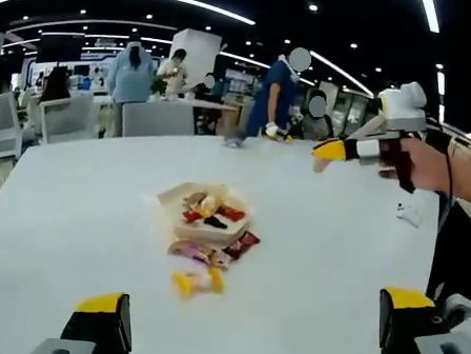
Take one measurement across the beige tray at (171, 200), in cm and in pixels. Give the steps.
True size ≈ 19.8 cm
Opposite edges: (160, 207), (250, 218)
Apparent size = √((250 - 160)² + (218 - 207)²) = 91 px
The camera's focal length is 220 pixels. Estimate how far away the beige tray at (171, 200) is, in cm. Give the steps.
Distance from the camera = focal length × true size / apparent size = 220 × 19.8 / 91 = 47.9 cm
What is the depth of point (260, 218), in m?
0.531
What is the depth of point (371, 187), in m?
1.003
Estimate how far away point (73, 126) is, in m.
1.279
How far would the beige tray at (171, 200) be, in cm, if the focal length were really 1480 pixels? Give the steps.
Distance from the camera = focal length × true size / apparent size = 1480 × 19.8 / 91 = 322.0 cm
